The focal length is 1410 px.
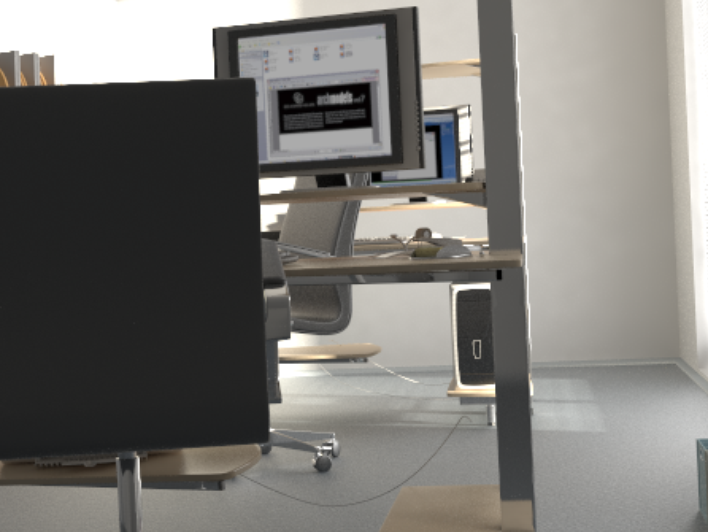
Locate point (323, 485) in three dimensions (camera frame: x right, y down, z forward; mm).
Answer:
(-98, 689, 4434)

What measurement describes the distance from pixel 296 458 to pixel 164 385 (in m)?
2.77

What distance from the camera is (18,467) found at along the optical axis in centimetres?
329

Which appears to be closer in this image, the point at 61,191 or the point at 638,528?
the point at 61,191

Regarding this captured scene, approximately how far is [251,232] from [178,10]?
19.1ft

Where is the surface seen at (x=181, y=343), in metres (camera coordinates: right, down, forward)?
(-0.28, 0.13, 2.26)

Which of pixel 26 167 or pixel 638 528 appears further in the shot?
pixel 638 528

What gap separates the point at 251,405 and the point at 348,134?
1.17 meters

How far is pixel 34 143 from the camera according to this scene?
84.9 inches

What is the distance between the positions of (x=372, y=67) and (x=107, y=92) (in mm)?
1223

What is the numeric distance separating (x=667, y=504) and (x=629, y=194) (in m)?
3.85

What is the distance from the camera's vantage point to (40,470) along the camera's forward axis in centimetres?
323

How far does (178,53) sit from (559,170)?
86.9 inches

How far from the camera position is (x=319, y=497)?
4227 millimetres

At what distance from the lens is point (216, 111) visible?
2.18 metres

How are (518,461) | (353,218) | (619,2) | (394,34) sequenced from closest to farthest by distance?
(518,461), (394,34), (353,218), (619,2)

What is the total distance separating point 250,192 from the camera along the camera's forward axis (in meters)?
2.23

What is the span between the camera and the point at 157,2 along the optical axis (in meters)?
7.85

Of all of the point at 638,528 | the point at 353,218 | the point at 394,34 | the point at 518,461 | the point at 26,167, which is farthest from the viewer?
the point at 353,218

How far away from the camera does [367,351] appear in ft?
19.5

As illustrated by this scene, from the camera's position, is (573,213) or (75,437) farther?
(573,213)

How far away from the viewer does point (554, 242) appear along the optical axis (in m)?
7.63

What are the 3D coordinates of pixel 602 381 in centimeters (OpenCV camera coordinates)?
(120, 56, 686)
